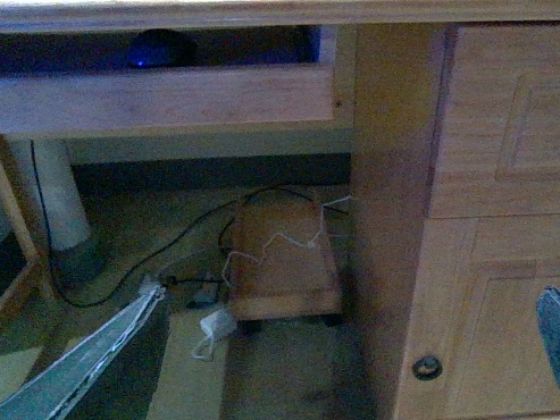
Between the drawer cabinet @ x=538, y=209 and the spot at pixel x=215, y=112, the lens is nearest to the spot at pixel x=215, y=112.
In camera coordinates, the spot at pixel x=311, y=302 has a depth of 100.6 centimeters.
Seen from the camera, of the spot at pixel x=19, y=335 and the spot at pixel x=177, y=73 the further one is the spot at pixel x=19, y=335.
